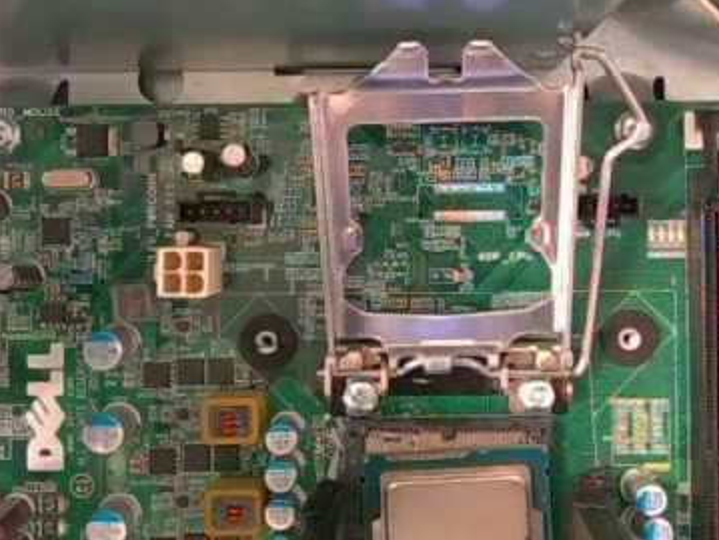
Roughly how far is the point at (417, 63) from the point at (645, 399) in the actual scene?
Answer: roughly 86 millimeters
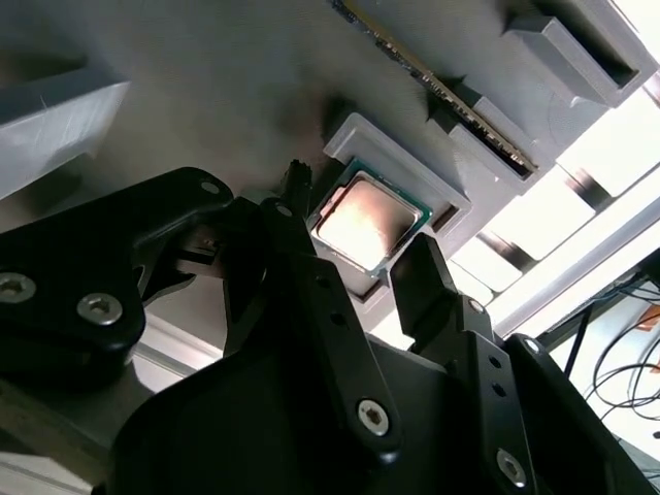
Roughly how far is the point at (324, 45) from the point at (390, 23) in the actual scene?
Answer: roughly 22 millimeters
